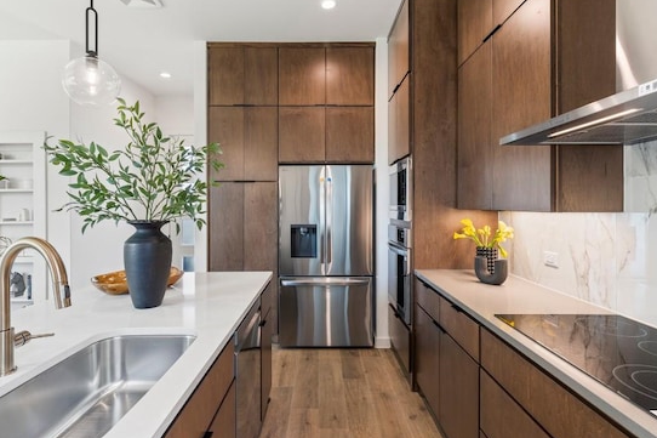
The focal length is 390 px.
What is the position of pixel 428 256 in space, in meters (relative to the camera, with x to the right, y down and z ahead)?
(0.71, 0.26, 2.79)

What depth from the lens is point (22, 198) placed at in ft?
13.0

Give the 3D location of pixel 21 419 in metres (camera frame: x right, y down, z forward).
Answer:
(-0.79, 0.51, 1.00)

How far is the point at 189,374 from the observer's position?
1006mm

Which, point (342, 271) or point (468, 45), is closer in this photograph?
point (468, 45)

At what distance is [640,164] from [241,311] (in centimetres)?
176

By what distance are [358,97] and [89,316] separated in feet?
9.98

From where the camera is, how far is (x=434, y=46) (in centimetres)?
276

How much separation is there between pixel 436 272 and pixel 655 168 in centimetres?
139

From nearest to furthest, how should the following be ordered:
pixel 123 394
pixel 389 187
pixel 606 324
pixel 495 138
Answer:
1. pixel 123 394
2. pixel 606 324
3. pixel 495 138
4. pixel 389 187

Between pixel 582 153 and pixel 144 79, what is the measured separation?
16.5 feet

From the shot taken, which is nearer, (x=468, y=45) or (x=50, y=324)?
(x=50, y=324)

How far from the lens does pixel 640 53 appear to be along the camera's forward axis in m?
1.48

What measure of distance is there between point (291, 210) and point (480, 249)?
1.91 metres

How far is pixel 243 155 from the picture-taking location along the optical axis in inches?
149

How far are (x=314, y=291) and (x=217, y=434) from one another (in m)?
2.53

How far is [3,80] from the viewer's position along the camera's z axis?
370 centimetres

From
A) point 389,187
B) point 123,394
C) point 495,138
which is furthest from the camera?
point 389,187

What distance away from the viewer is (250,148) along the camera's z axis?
3795 mm

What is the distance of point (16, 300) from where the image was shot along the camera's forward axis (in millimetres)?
3894

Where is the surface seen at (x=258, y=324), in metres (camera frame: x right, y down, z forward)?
(-0.37, 0.56, 2.09)

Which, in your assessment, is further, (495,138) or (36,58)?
(36,58)

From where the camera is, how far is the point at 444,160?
2.79 metres
